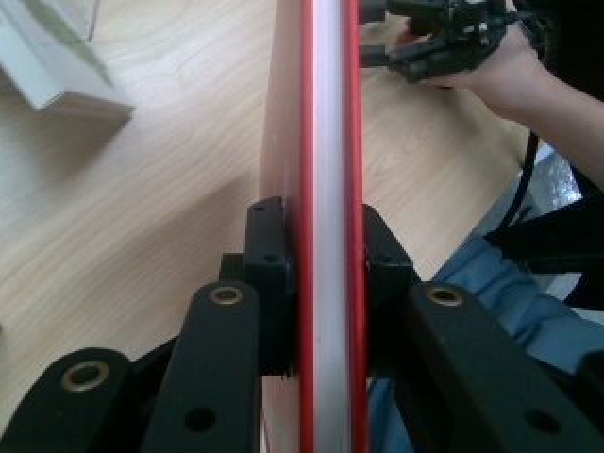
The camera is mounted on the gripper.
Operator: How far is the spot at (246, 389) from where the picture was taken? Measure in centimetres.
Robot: Looks like 5.4 centimetres.
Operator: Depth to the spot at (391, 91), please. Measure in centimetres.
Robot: The depth is 44.0 centimetres.
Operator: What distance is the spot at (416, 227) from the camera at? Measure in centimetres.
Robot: Estimated at 44.3 centimetres.
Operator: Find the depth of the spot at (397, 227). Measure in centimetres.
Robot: It's roughly 43.0 centimetres from the lens.
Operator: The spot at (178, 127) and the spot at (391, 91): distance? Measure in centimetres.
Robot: 23.6 centimetres
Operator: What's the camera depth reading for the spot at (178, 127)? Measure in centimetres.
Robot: Close to 31.7 centimetres.
